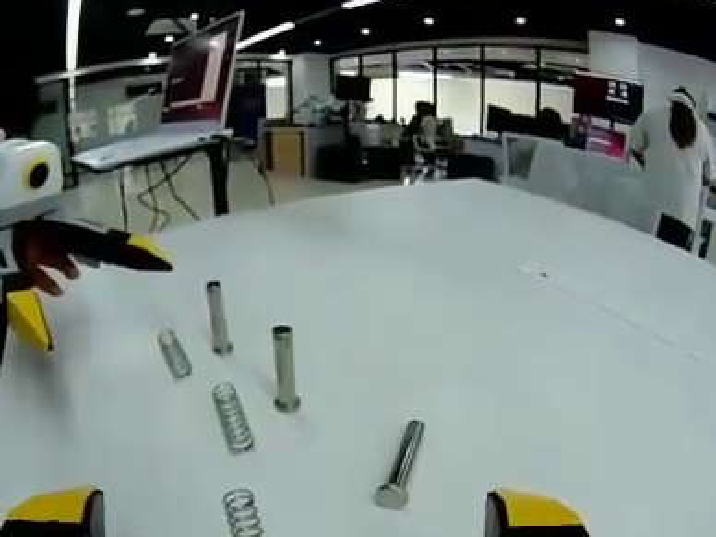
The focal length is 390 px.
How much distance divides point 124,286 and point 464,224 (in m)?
0.56

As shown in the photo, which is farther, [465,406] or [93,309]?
[93,309]

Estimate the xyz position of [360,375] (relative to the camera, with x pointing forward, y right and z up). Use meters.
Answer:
(0.280, 0.003, -0.078)

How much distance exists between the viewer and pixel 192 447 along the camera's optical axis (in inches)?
7.88

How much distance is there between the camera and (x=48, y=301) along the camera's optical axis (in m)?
0.37

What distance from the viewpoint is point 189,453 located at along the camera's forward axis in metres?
0.20

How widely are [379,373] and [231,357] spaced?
117mm

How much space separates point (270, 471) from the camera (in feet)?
0.62

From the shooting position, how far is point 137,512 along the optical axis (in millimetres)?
150

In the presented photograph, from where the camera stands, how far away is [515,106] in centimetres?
457.1

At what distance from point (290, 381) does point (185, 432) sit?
0.249 ft

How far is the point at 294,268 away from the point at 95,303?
243mm

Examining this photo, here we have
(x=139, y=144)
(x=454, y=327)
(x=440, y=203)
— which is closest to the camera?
(x=454, y=327)

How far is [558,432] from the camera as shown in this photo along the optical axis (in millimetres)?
226

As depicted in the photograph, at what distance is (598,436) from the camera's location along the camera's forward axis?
22.1 cm

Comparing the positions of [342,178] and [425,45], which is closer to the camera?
[342,178]

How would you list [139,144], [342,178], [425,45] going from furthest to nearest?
[425,45] → [342,178] → [139,144]

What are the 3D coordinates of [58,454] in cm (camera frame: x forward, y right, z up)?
(17.3, -18.9, -11.5)

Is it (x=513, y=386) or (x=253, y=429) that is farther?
(x=513, y=386)

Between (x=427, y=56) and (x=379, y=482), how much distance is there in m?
6.15

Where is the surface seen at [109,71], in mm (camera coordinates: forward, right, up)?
(4425, -3419, 3141)

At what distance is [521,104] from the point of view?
14.801 feet

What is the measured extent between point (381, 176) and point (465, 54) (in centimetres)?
236.4
